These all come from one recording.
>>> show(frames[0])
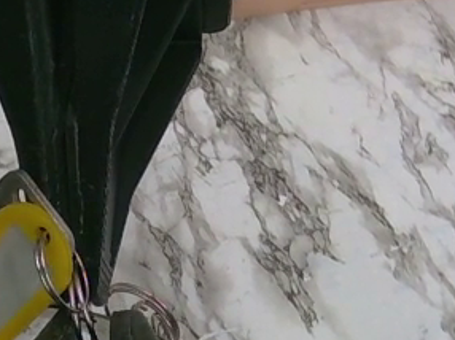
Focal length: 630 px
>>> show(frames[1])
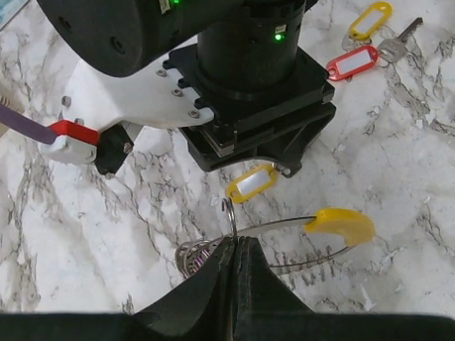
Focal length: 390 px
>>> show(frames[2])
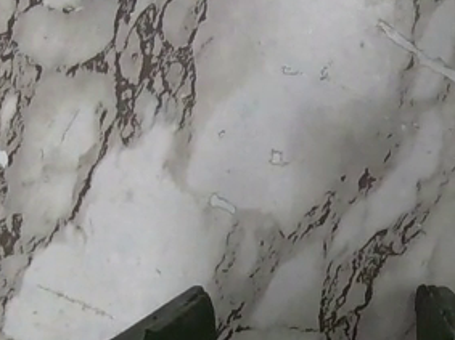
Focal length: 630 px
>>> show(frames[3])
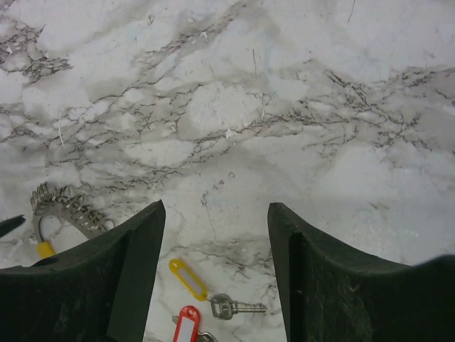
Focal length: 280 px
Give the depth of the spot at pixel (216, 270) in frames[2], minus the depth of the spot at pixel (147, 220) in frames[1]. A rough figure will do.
-222 millimetres.
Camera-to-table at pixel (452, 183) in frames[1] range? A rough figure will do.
293 millimetres.
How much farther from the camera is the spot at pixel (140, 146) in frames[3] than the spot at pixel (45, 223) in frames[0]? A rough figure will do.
148 millimetres.
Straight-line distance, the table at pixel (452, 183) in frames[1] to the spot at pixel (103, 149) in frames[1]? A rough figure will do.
257 millimetres.
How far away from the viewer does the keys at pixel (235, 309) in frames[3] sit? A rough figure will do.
263 millimetres.
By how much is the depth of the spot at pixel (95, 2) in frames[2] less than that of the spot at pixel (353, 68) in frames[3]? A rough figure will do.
58 millimetres.
